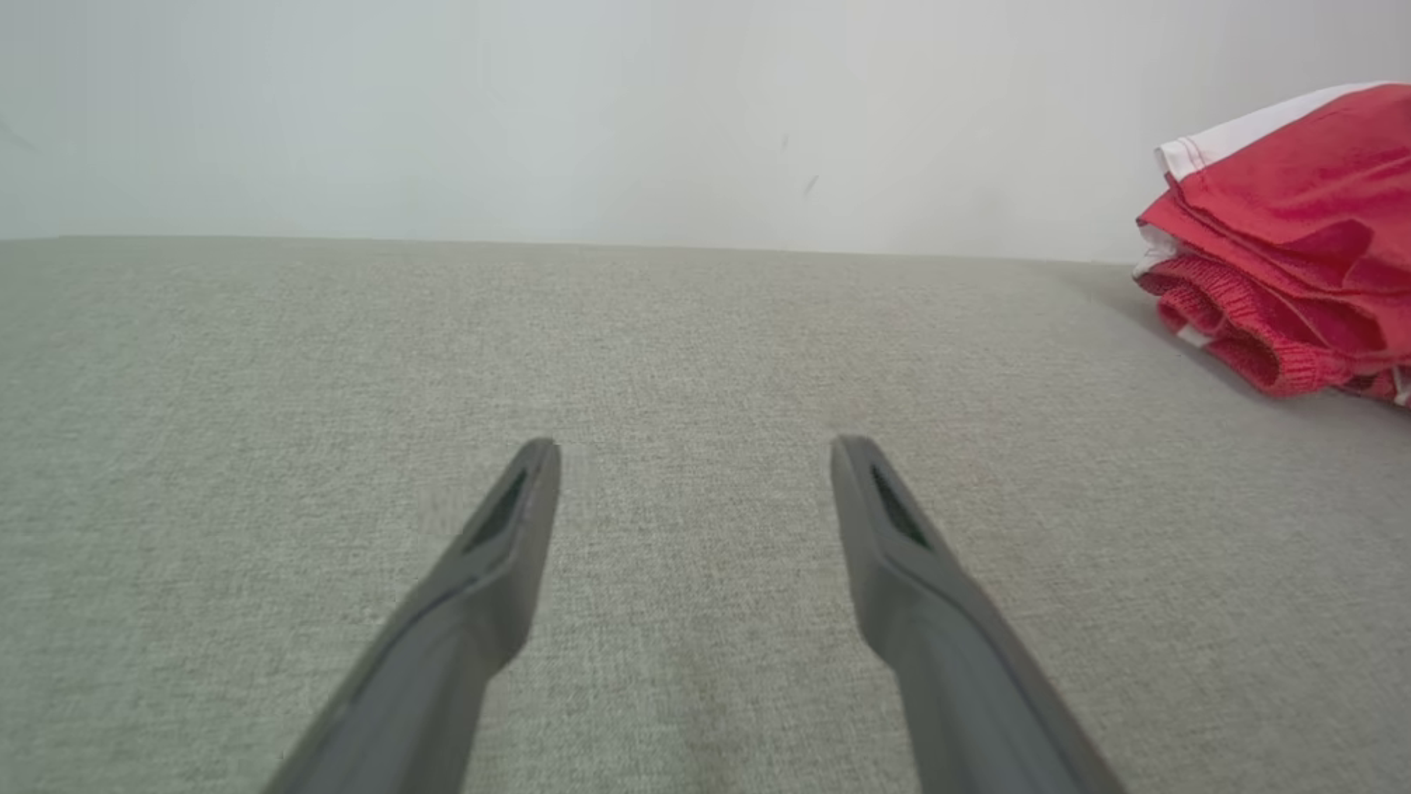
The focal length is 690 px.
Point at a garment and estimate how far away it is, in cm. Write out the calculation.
Pixel: (1361, 244)
Edges: (1356, 392), (1376, 85)
Size in pixels = √((1376 - 1356)² + (392 - 85)²) = 308 px
Actual size ≈ 13.9 cm
Distance from the camera = focal length · actual size / size in pixels = 690 · 13.9 / 308 = 31.1 cm
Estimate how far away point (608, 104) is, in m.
0.478
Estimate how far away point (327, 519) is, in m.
0.174
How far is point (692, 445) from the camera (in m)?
0.213
